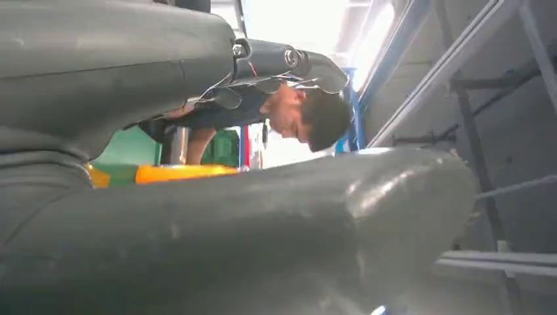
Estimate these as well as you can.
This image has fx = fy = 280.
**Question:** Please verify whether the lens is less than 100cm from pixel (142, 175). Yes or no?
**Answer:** Yes

